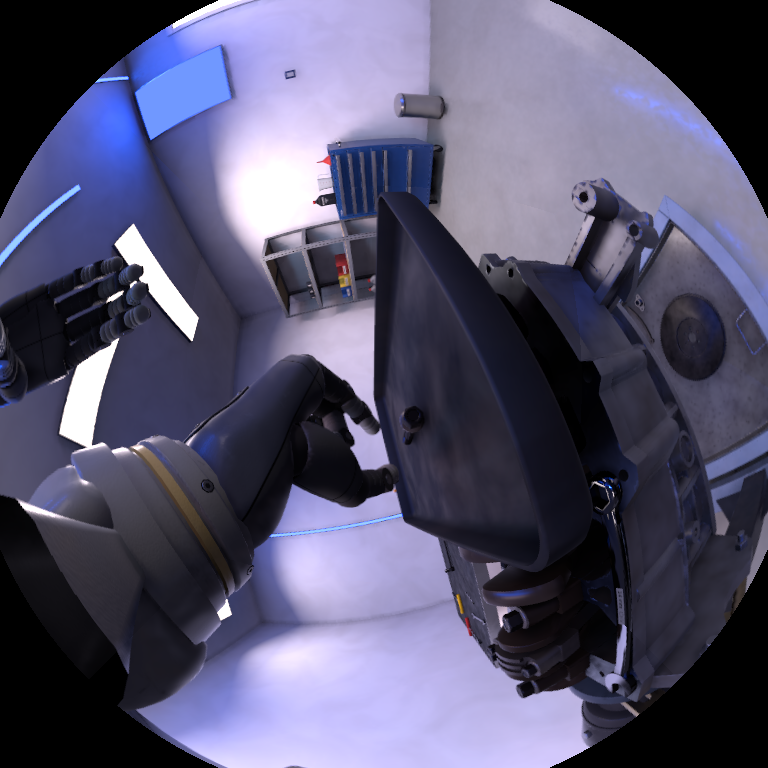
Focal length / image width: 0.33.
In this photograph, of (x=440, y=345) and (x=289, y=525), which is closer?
(x=440, y=345)

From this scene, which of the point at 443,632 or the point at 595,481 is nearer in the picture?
the point at 595,481

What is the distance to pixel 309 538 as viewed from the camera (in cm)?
191.9

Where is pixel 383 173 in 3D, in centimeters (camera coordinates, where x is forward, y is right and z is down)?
(157.8, -0.4, -174.4)

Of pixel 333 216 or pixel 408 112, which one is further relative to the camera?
pixel 333 216

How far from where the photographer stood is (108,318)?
104 millimetres

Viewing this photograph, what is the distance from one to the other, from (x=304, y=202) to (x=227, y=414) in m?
2.80

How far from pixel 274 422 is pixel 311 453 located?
1.9cm

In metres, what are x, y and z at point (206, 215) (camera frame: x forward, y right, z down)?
(1.722, -1.828, -1.735)

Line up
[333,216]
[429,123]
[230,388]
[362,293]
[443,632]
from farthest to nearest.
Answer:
[362,293] > [230,388] > [333,216] > [429,123] > [443,632]

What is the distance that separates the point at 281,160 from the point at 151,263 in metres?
1.46

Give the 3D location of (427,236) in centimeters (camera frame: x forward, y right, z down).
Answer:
(9.1, 1.8, -6.1)

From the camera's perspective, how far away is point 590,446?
0.337 ft

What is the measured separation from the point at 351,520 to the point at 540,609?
2.22 metres

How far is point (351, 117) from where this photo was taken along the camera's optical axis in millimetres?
1315

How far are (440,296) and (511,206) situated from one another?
1.59 m

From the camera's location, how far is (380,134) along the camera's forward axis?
4.994ft

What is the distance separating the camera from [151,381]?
1.28 m

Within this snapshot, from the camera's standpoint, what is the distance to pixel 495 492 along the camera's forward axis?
0.10 metres

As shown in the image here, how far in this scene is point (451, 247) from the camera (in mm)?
87

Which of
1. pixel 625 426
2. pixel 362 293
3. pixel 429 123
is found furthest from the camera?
pixel 362 293

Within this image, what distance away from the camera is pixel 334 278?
9.966ft

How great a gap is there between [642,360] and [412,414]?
6.72 inches
